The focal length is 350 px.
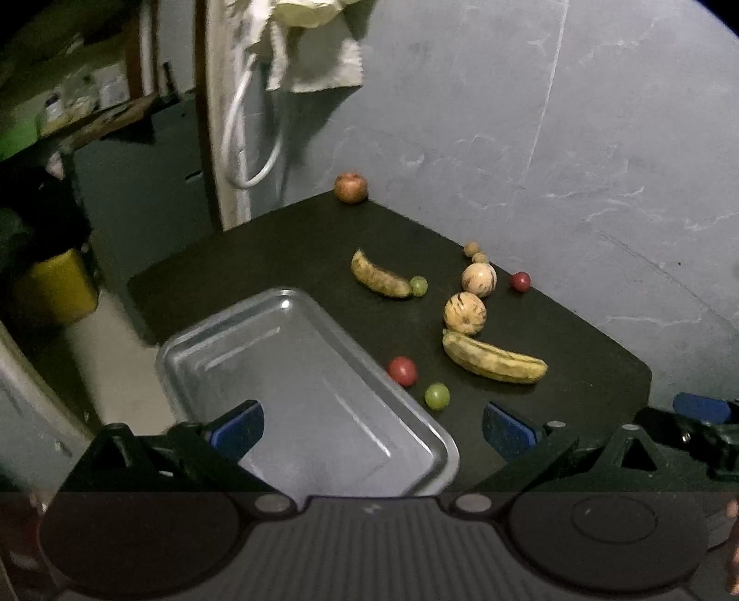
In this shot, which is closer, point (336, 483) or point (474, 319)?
point (336, 483)

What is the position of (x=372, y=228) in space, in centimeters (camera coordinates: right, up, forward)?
(-0.5, 16.0, 58.8)

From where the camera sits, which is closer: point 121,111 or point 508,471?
point 508,471

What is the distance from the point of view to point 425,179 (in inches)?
22.02

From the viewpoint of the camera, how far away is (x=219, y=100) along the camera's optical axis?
60.6 cm

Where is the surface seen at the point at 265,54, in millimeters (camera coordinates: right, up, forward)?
(-203, 493, 473)

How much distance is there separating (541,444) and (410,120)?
0.569 meters

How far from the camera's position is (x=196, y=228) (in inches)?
44.64

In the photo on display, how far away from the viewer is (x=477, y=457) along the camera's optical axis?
31.1 cm

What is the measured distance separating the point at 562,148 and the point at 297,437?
0.487m

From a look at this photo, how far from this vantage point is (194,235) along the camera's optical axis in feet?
3.755

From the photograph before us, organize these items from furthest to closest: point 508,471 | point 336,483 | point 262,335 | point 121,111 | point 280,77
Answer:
point 121,111 → point 280,77 → point 262,335 → point 336,483 → point 508,471

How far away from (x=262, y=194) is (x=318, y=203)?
0.304 m

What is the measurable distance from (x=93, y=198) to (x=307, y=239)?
2.607 ft

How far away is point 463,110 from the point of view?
44.2 centimetres

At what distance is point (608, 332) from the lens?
460 mm

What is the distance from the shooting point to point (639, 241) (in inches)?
14.25

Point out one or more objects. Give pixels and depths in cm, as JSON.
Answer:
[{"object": "red fruit", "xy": [403, 371], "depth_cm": 35.4}, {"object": "striped round fruit", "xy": [464, 313], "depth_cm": 39.4}, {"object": "green grape", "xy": [437, 396], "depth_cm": 33.8}, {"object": "large banana", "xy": [494, 361], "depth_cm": 36.1}, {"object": "smaller banana", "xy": [379, 279], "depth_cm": 44.6}, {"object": "apple", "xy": [350, 187], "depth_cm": 60.6}]
